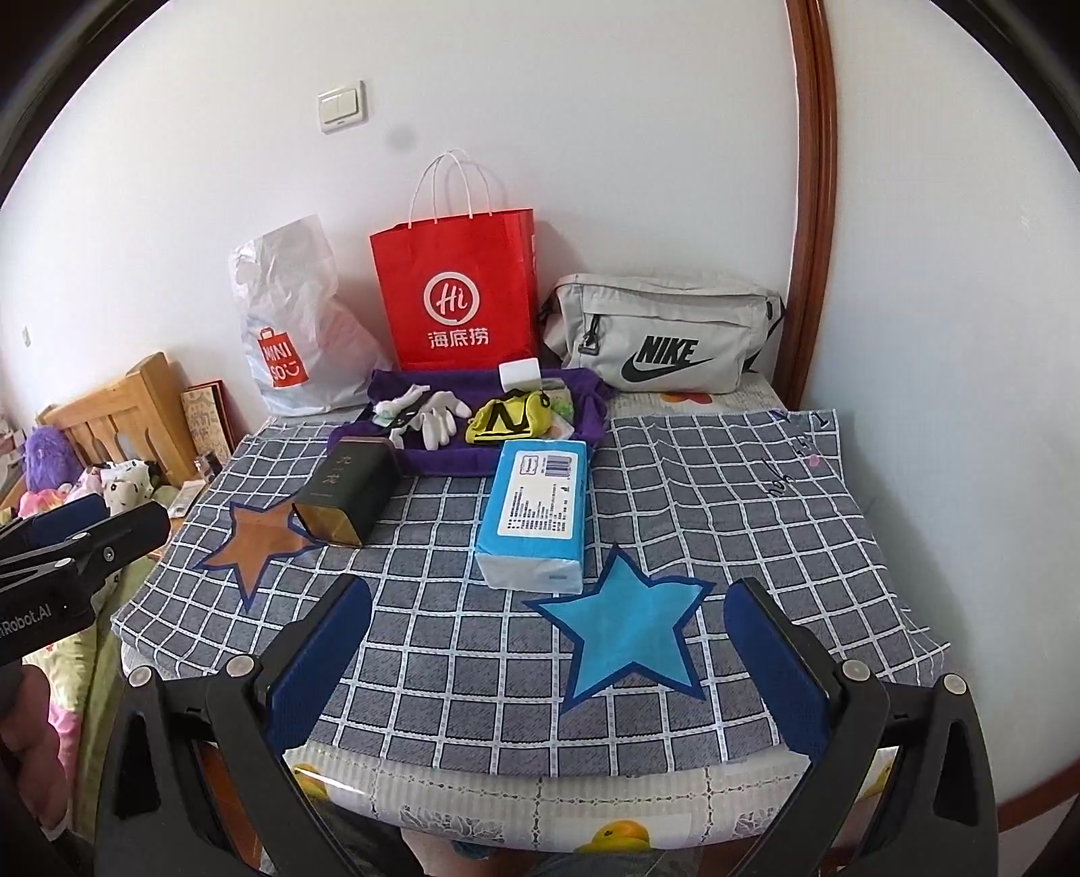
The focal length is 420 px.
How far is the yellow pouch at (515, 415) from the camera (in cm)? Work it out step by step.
Real size ≈ 10.8 cm
Endpoints: (470, 421), (551, 411)
Size in pixels = √((551 − 470)² + (421 − 411)²) = 82 px
Distance from the camera = focal length × real size ÷ size in pixels = 420 × 10.8 ÷ 82 = 55.3 cm
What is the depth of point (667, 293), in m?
0.563
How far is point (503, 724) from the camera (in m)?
0.268
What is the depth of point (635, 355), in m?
0.590
